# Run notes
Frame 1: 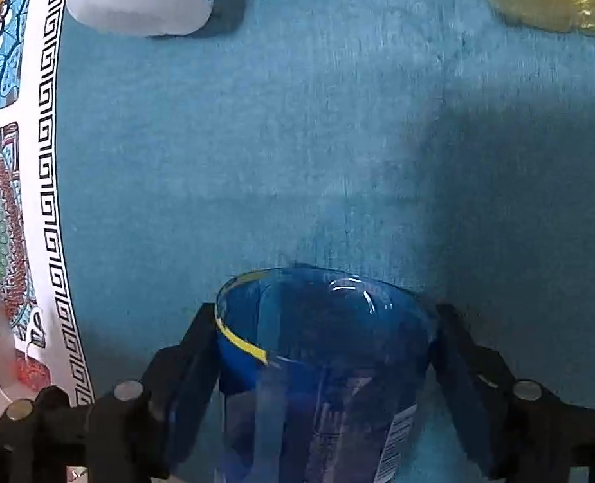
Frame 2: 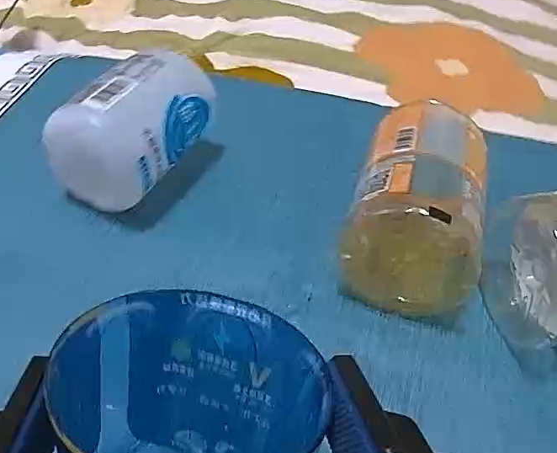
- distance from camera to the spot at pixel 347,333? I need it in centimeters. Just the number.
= 21.4
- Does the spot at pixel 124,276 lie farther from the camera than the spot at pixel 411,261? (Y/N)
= Y
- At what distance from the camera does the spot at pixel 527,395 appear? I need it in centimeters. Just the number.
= 19.5
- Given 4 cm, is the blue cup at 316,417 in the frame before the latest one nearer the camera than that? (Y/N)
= N
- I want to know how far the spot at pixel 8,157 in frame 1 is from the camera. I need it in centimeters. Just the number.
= 25.2
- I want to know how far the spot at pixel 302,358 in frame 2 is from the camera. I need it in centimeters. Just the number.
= 11.6
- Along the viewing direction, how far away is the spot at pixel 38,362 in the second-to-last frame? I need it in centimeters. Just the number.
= 28.4
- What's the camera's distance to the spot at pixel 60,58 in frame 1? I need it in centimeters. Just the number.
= 19.9
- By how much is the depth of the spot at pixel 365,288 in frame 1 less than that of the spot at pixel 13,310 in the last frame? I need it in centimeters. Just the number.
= 8.5
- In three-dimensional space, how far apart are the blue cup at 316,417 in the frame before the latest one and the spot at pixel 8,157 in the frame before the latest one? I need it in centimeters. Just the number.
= 30.8
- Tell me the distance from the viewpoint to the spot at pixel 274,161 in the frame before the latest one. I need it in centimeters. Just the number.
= 14.5
